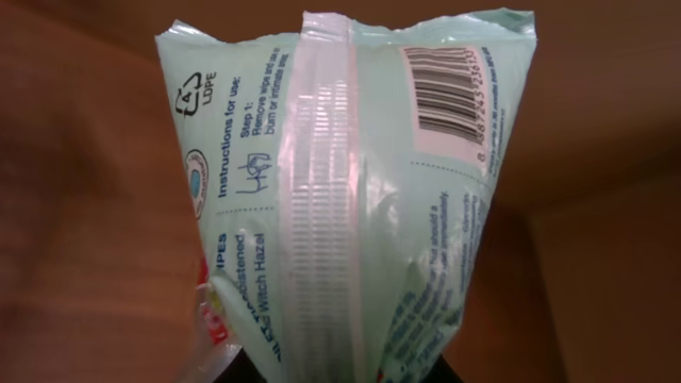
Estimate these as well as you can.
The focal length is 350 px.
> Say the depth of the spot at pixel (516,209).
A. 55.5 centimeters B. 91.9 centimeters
B
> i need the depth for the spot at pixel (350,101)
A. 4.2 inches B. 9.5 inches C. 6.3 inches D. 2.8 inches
D
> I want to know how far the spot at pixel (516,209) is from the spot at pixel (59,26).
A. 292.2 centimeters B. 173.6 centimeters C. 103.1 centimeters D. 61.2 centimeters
C
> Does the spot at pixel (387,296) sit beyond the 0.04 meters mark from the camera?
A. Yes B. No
A
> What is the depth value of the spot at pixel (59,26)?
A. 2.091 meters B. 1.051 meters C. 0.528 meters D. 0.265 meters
C
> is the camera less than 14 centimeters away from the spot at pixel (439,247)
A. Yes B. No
A
